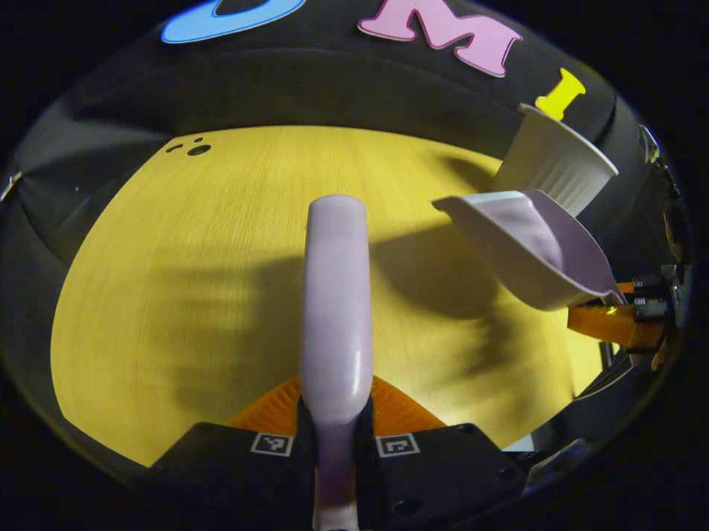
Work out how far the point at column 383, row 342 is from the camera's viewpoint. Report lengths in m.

0.204 meters.

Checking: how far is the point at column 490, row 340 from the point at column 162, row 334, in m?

0.342 meters.

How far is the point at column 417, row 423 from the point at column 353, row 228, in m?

0.121 meters.

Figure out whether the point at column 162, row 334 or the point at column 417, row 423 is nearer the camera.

The point at column 417, row 423.

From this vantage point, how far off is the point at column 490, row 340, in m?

0.221 meters.

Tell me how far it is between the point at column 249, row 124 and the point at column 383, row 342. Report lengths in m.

0.581 meters.

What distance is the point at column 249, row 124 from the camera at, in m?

0.427 meters.

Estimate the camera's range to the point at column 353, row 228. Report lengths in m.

0.137 meters.

